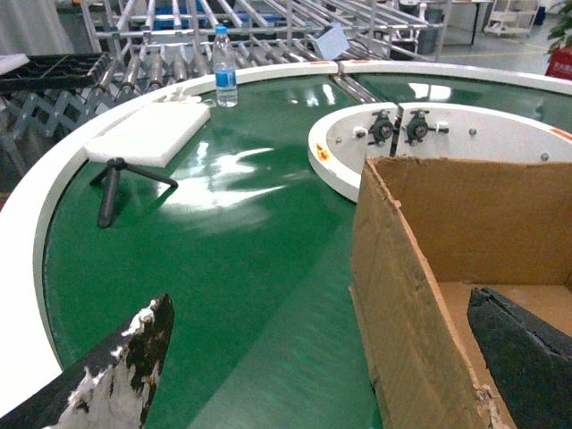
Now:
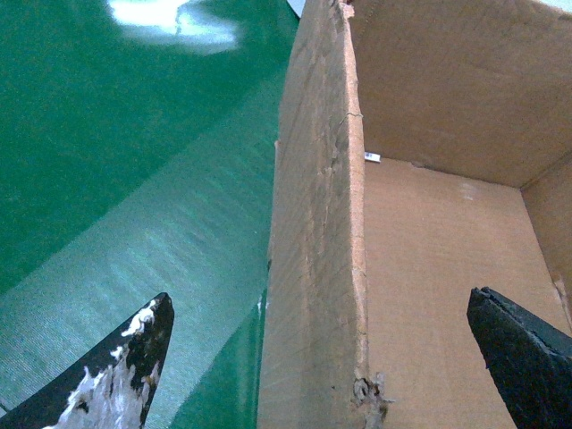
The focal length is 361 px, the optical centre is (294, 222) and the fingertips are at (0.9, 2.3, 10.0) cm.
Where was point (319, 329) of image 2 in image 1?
[443, 386]
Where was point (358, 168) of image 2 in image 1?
[436, 287]
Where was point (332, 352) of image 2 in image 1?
[457, 389]
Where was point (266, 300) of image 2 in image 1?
[382, 415]
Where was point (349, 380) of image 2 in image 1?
[472, 394]
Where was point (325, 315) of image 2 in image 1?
[444, 373]
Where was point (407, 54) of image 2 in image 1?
[432, 208]
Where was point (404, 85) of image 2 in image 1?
[436, 228]
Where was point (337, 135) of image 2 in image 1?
[415, 272]
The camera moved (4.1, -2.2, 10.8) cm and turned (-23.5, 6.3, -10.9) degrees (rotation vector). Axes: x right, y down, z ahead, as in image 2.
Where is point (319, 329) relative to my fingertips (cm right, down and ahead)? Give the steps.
In image 1: (443, 386)
Lens distortion: small
With the camera's turn undone = (443, 386) rotated by (23.5, -6.3, 10.9) degrees = (370, 244)
Disparity in y = 244 − 329 = -85 px
Pixels from centre = 244 − 222 = 22 px
Depth = (focal length × move down − pixels from centre × move ahead) ÷ disparity = (361 × (-2.2) − 22 × 10.8) ÷ (-85) = (-794.2 − 237.6) ÷ (-85) = -1031.8 ÷ (-85) = 12.1 cm
Right of the camera = (x − centre x) × depth ÷ focal length = (319 − 294) × 12.1 ÷ 361 = 0.8 cm
Down from the camera = (y − centre y) × depth ÷ focal length = (329 − 222) × 12.1 ÷ 361 = 3.6 cm
Offset = (right, down, depth) − fingertips = (0.8, 3.6, 12.1) − (0.9, 2.3, 10.0) = (-0.1, 1.3, 2.1) cm
Is that point where the fingertips would close? no
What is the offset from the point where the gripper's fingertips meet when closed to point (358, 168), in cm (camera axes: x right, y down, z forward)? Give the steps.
In image 1: (436, 287)
Lens distortion: small
With the camera's turn undone = (436, 287) rotated by (23.5, -6.3, 10.9) degrees = (391, 159)
Disparity in x = 391 − 358 = 33 px
Pixels from centre = 391 − 294 = 97 px
Depth = (focal length × move right − pixels from centre × move ahead) ÷ disparity = (361 × 4.1 − 97 × 10.8) ÷ 33 = (1480.1 − 1047.6) ÷ 33 = 432.5 ÷ 33 = 13.1 cm
Right of the camera = (x − centre x) × depth ÷ focal length = (358 − 294) × 13.1 ÷ 361 = 2.3 cm
Down from the camera = (y − centre y) × depth ÷ focal length = (168 − 222) × 13.1 ÷ 361 = -2.0 cm
Offset = (right, down, depth) − fingertips = (2.3, -2.0, 13.1) − (0.9, 2.3, 10.0) = (1.4, -4.3, 3.1) cm
Is that point where the fingertips would close? no
